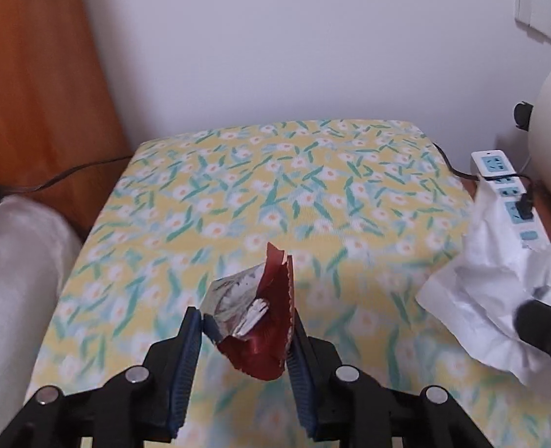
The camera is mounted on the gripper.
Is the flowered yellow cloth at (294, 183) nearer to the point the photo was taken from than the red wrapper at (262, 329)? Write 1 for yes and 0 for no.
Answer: 0
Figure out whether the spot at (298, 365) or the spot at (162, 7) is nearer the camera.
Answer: spot at (298, 365)
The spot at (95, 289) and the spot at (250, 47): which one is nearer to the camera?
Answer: spot at (95, 289)
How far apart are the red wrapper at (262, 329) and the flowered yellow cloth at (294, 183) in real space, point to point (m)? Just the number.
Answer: 0.208
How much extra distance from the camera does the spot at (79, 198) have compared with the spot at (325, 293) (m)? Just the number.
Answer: 0.074
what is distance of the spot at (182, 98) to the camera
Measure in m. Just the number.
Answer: 0.375
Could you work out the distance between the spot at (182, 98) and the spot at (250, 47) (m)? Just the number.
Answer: 0.117
